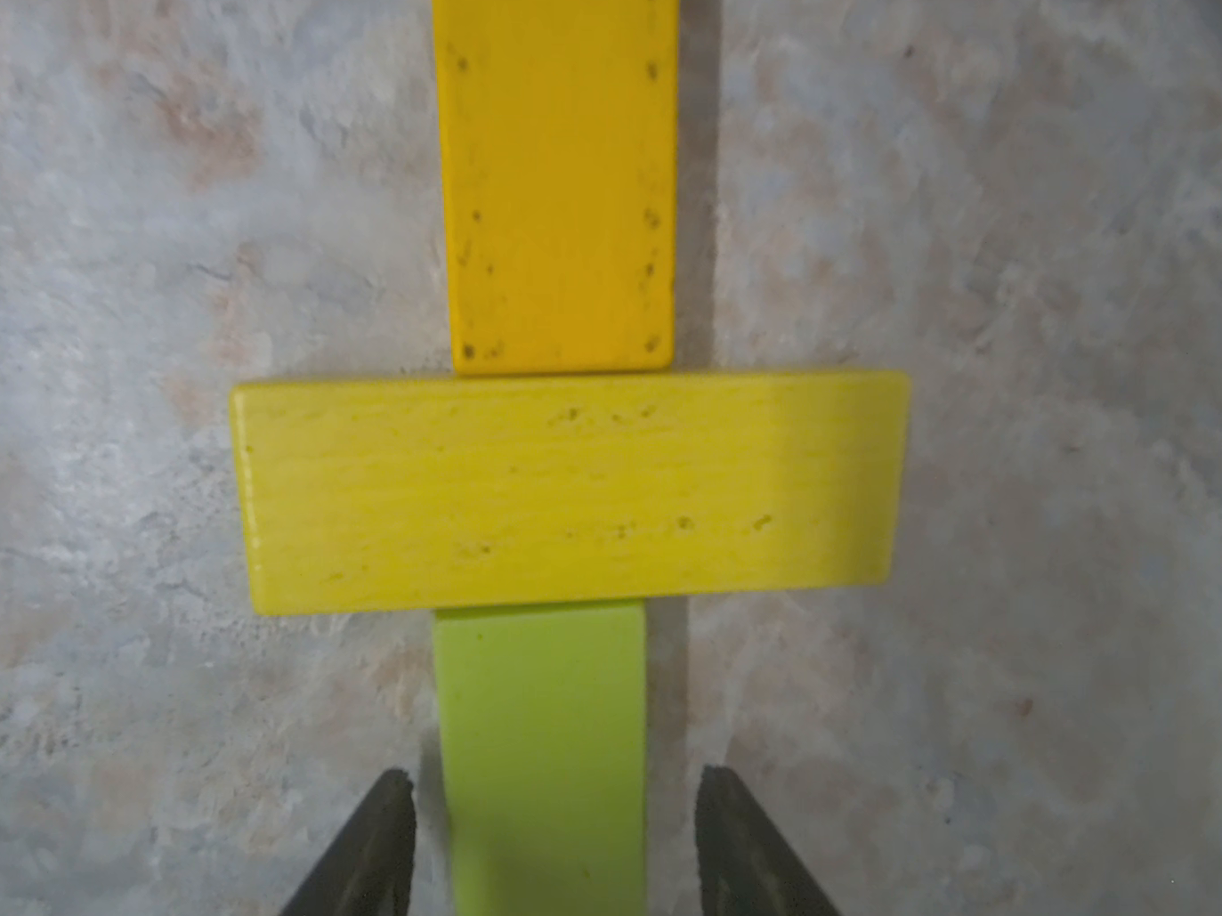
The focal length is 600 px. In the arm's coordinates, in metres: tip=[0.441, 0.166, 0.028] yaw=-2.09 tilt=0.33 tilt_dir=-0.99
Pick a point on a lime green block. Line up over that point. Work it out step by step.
Lime green block: pixel (540, 671)
Where the gripper would land: (557, 794)
Error right in the image ≈ -0.004 m
Error up in the image ≈ 0.024 m
Image right, in the arm's axes = (cos(yaw), sin(yaw)) = (cos(-2.09), sin(-2.09)) = (-0.496, -0.868)
Image up, in the arm's axes = (-sin(yaw), cos(yaw)) = (0.868, -0.496)
Move = error right * image right + error up * image up = -0.004 * (-0.496, -0.868) + 0.024 * (0.868, -0.496) = (0.023, -0.008) m
New position = tip + move = (0.441, 0.166) + (0.023, -0.008) = (0.464, 0.158) m
Distance to move = sqrt(0.023^2 + (-0.008)^2) = 0.024 m
Lined up to begin with (within 0.02 m)? 0.024 >= 0.02, so no
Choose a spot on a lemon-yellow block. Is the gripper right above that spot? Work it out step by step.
Lemon-yellow block: pixel (540, 490)
Where the gripper would land: (557, 794)
Error right in the image ≈ -0.004 m
Error up in the image ≈ 0.047 m
Image right, in the arm's axes = (cos(yaw), sin(yaw)) = (cos(-2.09), sin(-2.09)) = (-0.496, -0.868)
Image up, in the arm's axes = (-sin(yaw), cos(yaw)) = (0.868, -0.496)
Move = error right * image right + error up * image up = -0.004 * (-0.496, -0.868) + 0.047 * (0.868, -0.496) = (0.043, -0.020) m
New position = tip + move = (0.441, 0.166) + (0.043, -0.020) = (0.484, 0.146) m
Distance to move = sqrt(0.043^2 + (-0.020)^2) = 0.047 m
Lined up (within 0.02 m)? 0.047 >= 0.02, so no
